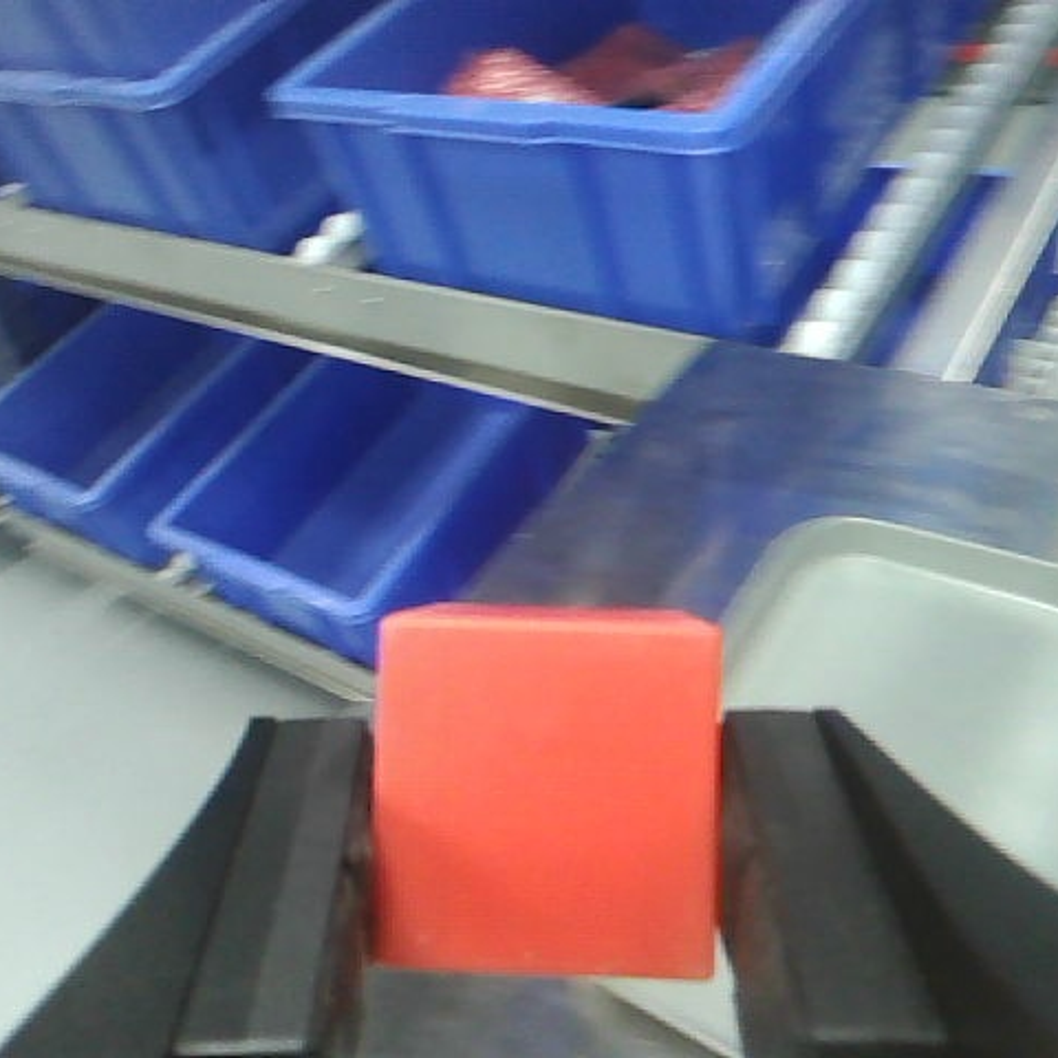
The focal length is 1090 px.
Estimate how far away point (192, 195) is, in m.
0.924
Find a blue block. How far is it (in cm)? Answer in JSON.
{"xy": [378, 486], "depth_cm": 140.3}
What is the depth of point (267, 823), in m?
0.100
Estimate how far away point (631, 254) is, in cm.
63.0
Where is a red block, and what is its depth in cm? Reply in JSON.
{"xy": [549, 737], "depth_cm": 10.9}
